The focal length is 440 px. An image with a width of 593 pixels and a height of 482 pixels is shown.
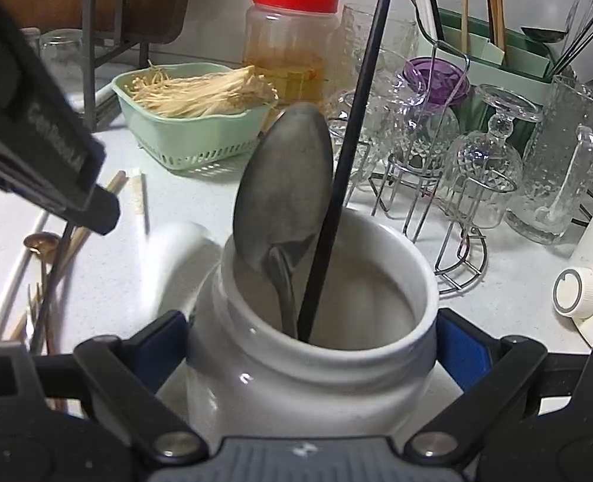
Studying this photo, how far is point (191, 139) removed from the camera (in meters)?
0.354

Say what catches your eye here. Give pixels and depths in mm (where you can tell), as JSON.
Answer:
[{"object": "metal spoon", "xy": [284, 196], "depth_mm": 118}, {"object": "white jar", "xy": [301, 380], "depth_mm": 99}, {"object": "black chopstick", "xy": [354, 132]}]

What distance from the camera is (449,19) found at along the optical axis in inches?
17.24

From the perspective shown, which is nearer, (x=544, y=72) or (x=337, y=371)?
(x=337, y=371)

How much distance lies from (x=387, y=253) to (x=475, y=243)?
0.266 m

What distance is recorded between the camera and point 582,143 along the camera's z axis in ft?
0.996

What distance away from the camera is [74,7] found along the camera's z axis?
41.9cm

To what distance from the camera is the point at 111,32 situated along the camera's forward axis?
0.429 meters

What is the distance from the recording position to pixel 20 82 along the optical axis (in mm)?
74

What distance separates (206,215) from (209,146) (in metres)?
0.068

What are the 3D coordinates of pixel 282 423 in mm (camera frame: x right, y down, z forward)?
(-4, 45, 101)

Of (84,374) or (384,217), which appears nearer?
(84,374)

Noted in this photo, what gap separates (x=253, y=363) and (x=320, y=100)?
41.1 cm

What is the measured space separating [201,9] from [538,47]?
42.1 cm

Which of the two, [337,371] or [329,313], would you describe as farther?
[329,313]

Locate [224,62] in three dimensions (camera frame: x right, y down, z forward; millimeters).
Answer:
(-96, -233, 537)

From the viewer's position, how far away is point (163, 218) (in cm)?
33.2

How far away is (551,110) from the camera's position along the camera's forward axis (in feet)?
1.108
